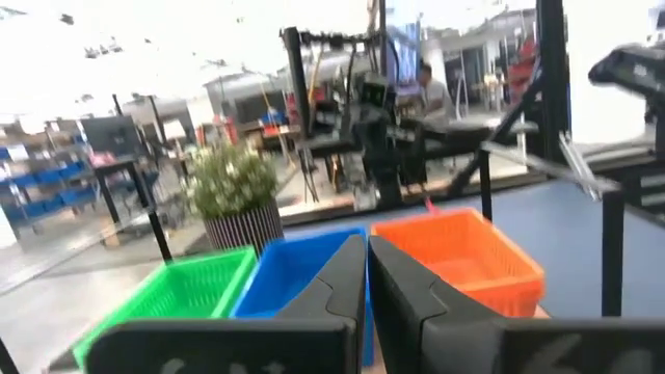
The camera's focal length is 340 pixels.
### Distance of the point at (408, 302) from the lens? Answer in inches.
2.5

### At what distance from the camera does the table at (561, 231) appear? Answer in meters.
0.418

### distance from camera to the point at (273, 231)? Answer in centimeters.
59.5

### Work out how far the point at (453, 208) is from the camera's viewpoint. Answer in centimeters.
56.7

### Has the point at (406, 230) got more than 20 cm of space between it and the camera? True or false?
true

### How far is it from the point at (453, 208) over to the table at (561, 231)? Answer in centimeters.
17.2

